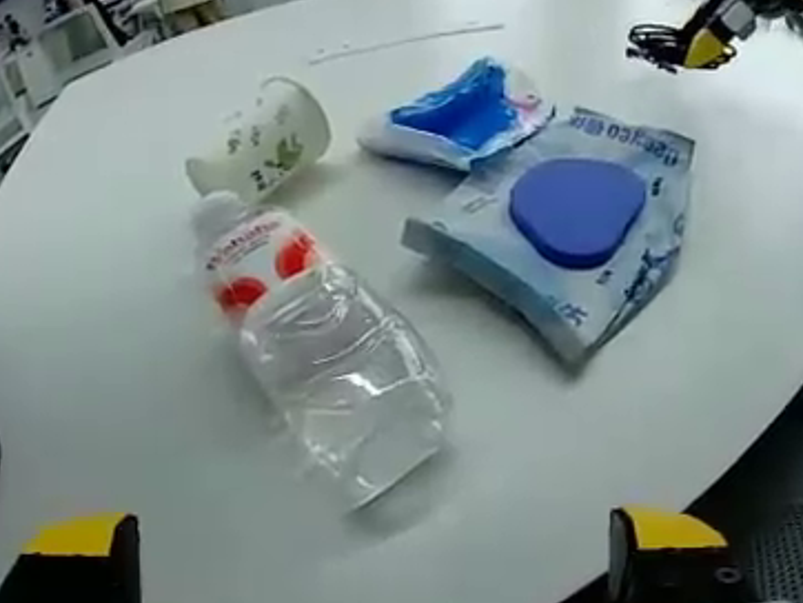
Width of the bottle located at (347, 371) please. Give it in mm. 53 millimetres
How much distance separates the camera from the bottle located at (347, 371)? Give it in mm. 158 millimetres
